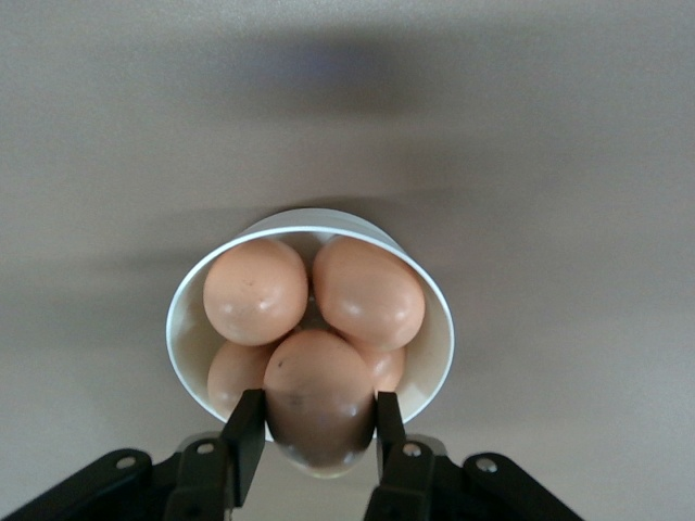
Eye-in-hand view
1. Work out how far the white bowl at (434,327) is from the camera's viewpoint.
18.5 centimeters
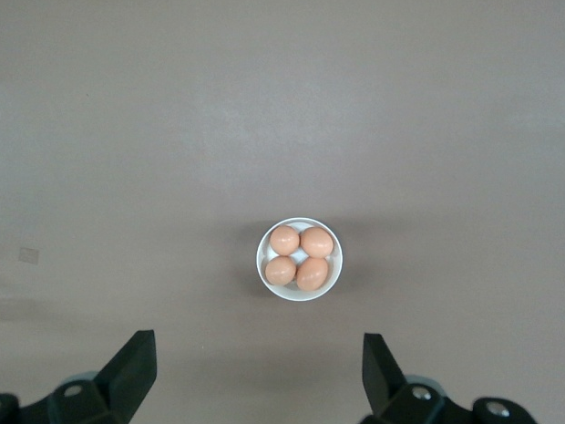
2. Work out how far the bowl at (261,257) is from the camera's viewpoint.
50.2 centimeters
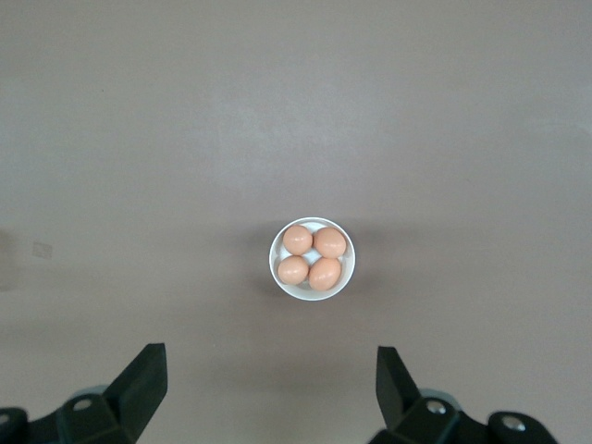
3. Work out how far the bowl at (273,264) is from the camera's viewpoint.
50.8 centimeters
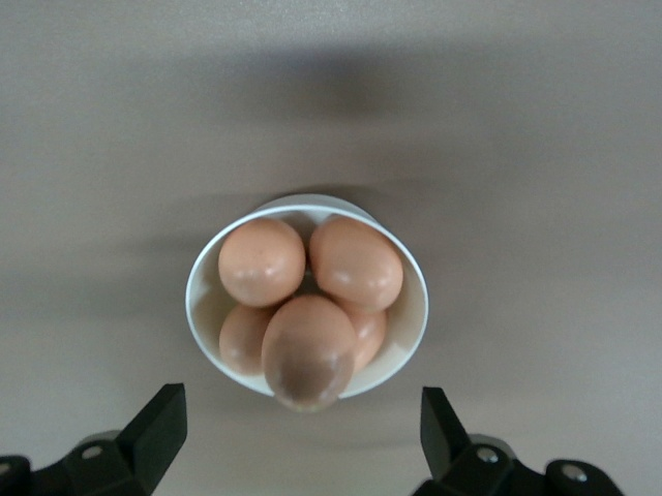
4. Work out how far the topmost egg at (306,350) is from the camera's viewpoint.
18.0 centimeters
